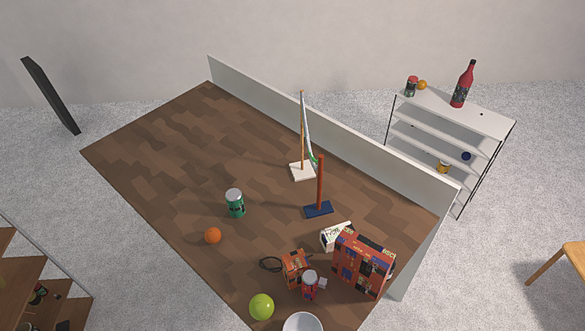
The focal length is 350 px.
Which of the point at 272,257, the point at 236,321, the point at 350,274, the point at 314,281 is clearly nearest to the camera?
the point at 314,281

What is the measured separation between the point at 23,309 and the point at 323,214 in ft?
4.736

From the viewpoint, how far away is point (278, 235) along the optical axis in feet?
4.487

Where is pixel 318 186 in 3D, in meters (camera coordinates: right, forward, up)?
(0.097, 1.317, -0.079)

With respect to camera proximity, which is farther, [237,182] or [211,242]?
[237,182]

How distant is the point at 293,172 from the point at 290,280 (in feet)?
1.745

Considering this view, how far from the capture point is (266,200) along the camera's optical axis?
1.485m

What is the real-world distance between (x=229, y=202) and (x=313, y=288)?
459mm

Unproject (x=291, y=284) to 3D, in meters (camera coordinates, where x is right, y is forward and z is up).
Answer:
(-0.004, 1.191, -0.404)

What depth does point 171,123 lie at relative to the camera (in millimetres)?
1840

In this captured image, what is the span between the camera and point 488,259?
2290mm

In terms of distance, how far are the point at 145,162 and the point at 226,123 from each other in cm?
43.9

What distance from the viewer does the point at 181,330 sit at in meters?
2.036

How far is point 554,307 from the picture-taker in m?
2.072

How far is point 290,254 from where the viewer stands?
1.168 m

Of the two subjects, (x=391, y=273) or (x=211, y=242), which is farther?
(x=211, y=242)

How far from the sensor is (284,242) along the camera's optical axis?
1.346m
